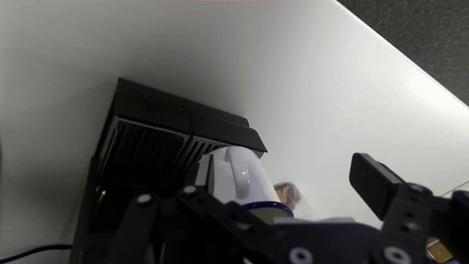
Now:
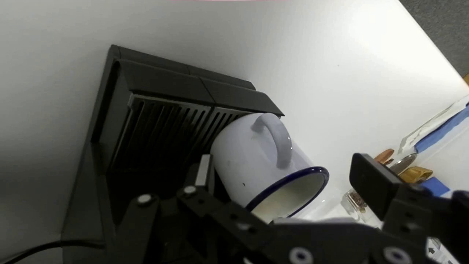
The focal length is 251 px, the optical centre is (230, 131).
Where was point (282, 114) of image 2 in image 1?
[265, 150]
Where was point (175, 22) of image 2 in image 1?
[173, 63]
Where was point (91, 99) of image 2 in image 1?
[100, 120]
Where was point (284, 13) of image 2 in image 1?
[275, 60]
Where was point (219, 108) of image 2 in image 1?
[197, 138]
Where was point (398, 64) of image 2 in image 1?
[413, 114]
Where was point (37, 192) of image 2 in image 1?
[50, 196]
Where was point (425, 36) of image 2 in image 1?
[442, 88]
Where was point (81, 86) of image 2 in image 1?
[93, 109]
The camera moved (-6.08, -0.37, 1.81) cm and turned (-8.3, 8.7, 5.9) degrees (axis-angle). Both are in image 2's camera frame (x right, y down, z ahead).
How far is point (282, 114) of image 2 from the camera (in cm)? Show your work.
Match in image 1: (265, 150)
Lens distortion: small
With the camera's turn undone = (265, 150) rotated by (8.3, -8.7, -5.9) degrees = (227, 112)
Shift in x = 227 − 282 = -55 px
Pixels from centre = 227 − 230 = -3 px
Depth = (focal length × move right − pixels from centre × move ahead) / shift = (251 × (-6.08) − (-3) × 1.81) / (-55) = (-1526.08 − (-5.43)) / (-55) = -1520.65 / (-55) = 27.6 cm
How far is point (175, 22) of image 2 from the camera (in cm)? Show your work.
Match in image 1: (173, 63)
Lens distortion: small
With the camera's turn undone = (173, 63) rotated by (8.3, -8.7, -5.9) degrees = (117, 26)
Shift in x = 117 − 175 = -58 px
Pixels from centre = 117 − 230 = -113 px
Depth = (focal length × move right − pixels from centre × move ahead) / shift = (251 × (-6.08) − (-113) × 1.81) / (-58) = (-1526.08 − (-204.53)) / (-58) = -1321.55 / (-58) = 22.8 cm
